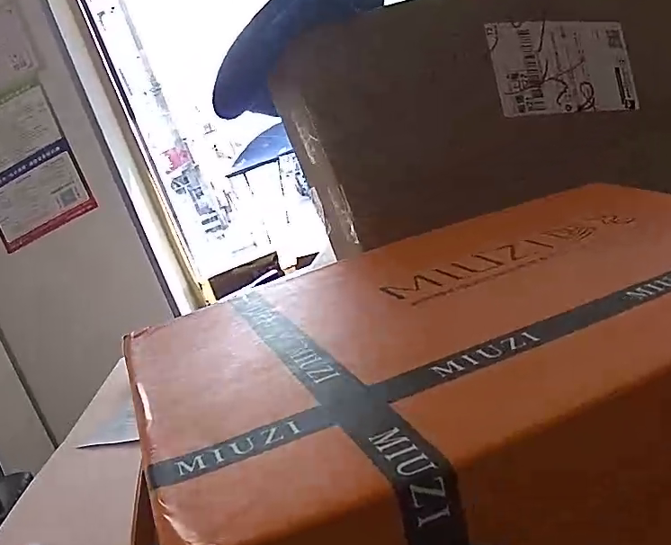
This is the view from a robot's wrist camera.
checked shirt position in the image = Checked shirt not found
brown carton (x, y) = (518, 105)
